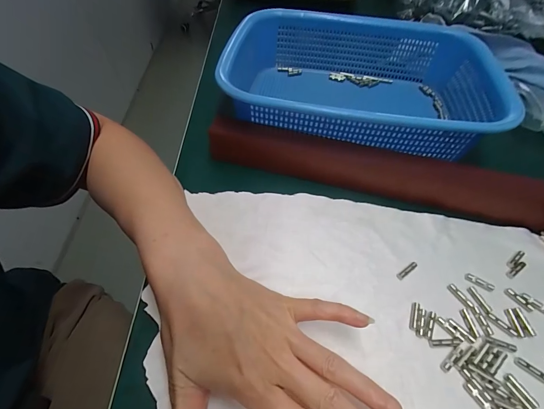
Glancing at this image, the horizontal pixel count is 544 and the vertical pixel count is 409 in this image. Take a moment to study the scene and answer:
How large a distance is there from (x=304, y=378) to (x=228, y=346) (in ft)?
0.155

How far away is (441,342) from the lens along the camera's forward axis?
19.9 centimetres

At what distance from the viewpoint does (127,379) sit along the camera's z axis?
0.182m

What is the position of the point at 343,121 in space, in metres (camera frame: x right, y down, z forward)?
(0.065, -0.075, 0.256)

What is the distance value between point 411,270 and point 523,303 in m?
0.083

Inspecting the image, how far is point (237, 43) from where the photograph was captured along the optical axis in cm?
34.9

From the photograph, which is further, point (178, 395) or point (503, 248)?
point (503, 248)

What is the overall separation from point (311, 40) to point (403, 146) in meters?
0.208

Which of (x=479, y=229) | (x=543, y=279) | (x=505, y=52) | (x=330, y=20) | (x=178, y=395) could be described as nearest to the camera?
(x=178, y=395)

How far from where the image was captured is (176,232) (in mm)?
193

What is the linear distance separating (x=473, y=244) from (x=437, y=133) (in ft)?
0.341

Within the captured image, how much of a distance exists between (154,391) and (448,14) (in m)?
0.560

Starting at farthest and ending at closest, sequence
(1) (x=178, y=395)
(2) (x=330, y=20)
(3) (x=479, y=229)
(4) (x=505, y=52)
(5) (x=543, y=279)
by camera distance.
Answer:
1. (4) (x=505, y=52)
2. (2) (x=330, y=20)
3. (3) (x=479, y=229)
4. (5) (x=543, y=279)
5. (1) (x=178, y=395)

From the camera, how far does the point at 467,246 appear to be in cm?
24.9

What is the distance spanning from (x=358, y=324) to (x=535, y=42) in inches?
23.78

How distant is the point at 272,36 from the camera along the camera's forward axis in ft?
1.227

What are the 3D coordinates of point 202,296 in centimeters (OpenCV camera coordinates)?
(-4.1, 5.5, 16.8)

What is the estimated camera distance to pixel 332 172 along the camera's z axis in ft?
0.923

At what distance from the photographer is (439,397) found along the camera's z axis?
18.1 cm

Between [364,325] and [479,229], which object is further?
[479,229]

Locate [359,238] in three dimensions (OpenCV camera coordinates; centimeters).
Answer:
(7.7, 3.0, 24.9)

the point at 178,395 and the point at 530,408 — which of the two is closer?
the point at 178,395

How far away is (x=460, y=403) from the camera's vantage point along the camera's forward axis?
0.588 feet
